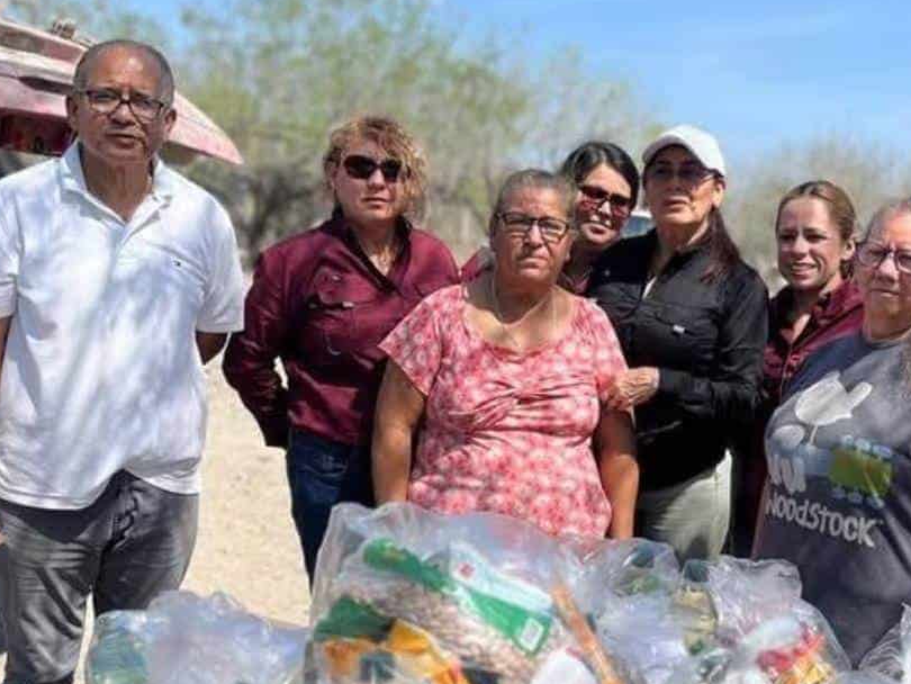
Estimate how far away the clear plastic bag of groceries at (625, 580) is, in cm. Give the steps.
Edges: (580, 586), (677, 558)
True size: about 19.9 cm
Size in the image = sqrt((677 - 580)^2 + (586 - 558)^2) = 101 px
Focal length: about 1310 px
Distance from the camera = focal length * true size / size in the image = 1310 * 19.9 / 101 = 258.1 cm
